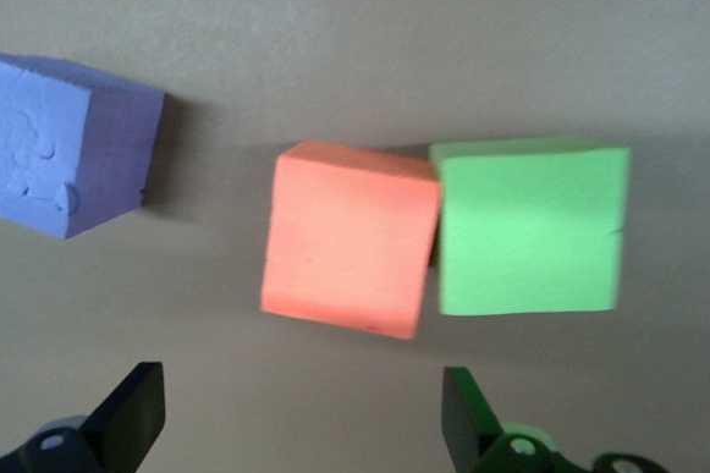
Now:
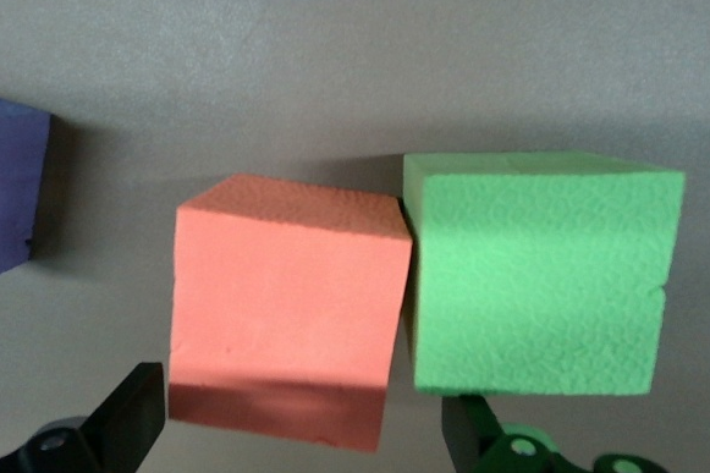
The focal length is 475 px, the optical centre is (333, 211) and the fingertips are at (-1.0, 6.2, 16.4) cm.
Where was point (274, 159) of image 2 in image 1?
[334, 131]
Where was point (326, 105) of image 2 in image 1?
[377, 88]
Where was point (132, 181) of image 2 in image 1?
[224, 145]
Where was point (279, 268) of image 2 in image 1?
[347, 201]
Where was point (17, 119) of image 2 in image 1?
[146, 95]
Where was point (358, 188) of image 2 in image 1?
[400, 154]
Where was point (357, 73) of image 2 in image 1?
[402, 64]
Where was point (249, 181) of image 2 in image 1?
[319, 145]
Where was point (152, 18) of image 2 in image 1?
[245, 20]
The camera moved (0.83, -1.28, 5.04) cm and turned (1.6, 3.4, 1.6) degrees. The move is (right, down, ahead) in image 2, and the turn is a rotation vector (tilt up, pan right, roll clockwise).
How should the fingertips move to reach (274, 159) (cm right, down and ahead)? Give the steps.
In image 1: (334, 131)
Lens distortion: small
Without the rotation = (334, 131) rotated by (-1.6, -3.4, -1.6) degrees = (304, 145)
Shift in x = 304 - 274 = 30 px
Pixels from centre = 304 - 333 = -29 px
Depth = (focal length * move right - pixels from centre * move ahead) / shift = (475 * 0.83 - (-29) * 5.04) / 30 = (394.25 - (-146.16)) / 30 = 540.41 / 30 = 18.0 cm
Right of the camera = (x - centre x) * depth / focal length = (274 - 333) * 18.0 / 475 = -2.2 cm
Down from the camera = (y - centre y) * depth / focal length = (159 - 211) * 18.0 / 475 = -2.0 cm
Offset = (right, down, depth) - fingertips = (-2.2, -2.0, 18.0) - (-1.0, 6.2, 16.4) = (-1.2, -8.2, 1.6) cm
Is that point where the fingertips would close? no
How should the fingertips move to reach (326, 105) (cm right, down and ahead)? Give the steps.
In image 1: (377, 88)
Lens distortion: small
Without the rotation = (377, 88) rotated by (-1.6, -3.4, -1.6) degrees = (345, 102)
Shift in x = 345 - 326 = 19 px
Pixels from centre = 345 - 333 = 12 px
Depth = (focal length * move right - pixels from centre * move ahead) / shift = (475 * 0.83 - 12 * 5.04) / 19 = (394.25 - 60.48) / 19 = 333.77 / 19 = 17.6 cm
Right of the camera = (x - centre x) * depth / focal length = (326 - 333) * 17.6 / 475 = -0.3 cm
Down from the camera = (y - centre y) * depth / focal length = (105 - 211) * 17.6 / 475 = -3.9 cm
Offset = (right, down, depth) - fingertips = (-0.3, -3.9, 17.6) - (-1.0, 6.2, 16.4) = (0.7, -10.1, 1.2) cm
Is that point where the fingertips would close? no
